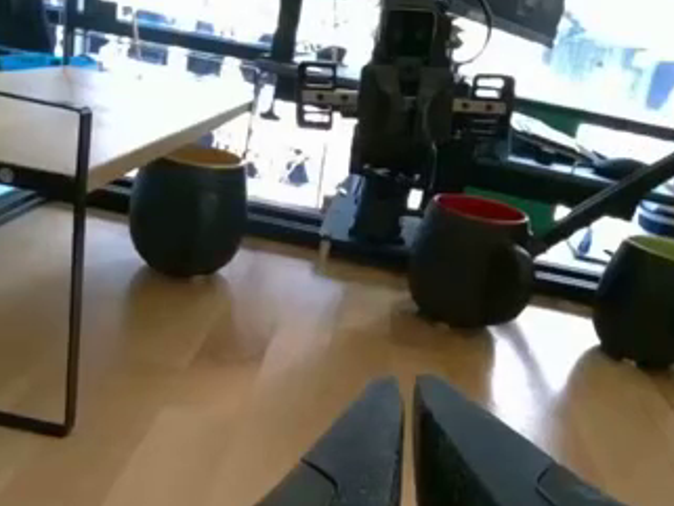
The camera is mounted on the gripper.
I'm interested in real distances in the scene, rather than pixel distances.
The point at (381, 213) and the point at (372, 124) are 18.1 centimeters apart.
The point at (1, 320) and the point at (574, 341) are 50.2 centimeters apart.
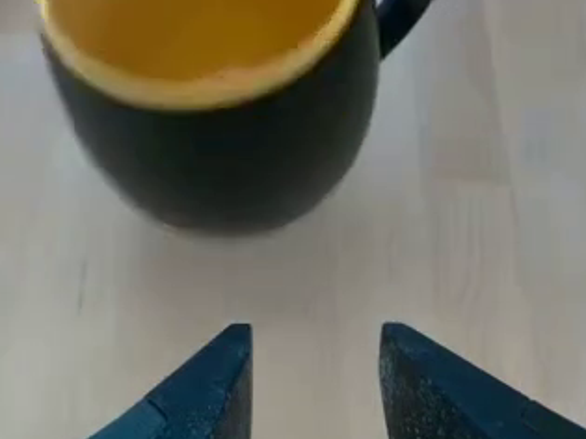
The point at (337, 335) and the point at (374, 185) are 8.2 centimeters apart.
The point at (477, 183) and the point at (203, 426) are 27.6 centimeters apart.
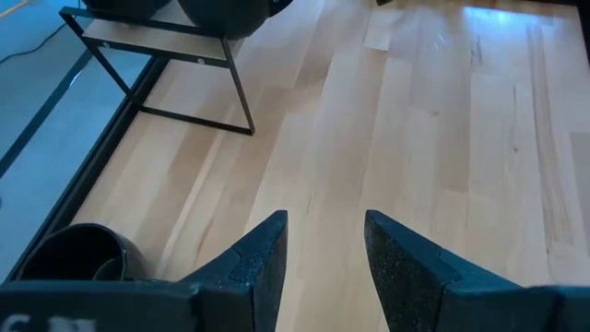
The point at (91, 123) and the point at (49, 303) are 195.9 centimeters apart.
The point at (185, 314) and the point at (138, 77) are 56.1 centimeters apart.
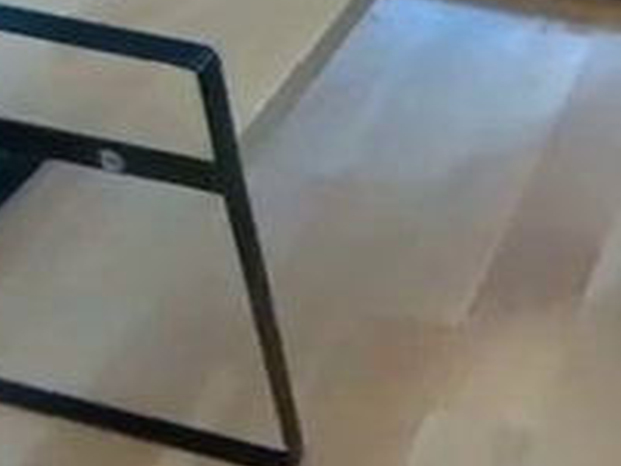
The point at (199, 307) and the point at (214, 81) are 20.6 centimeters apart.
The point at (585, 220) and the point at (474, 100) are 12.0 centimeters apart.
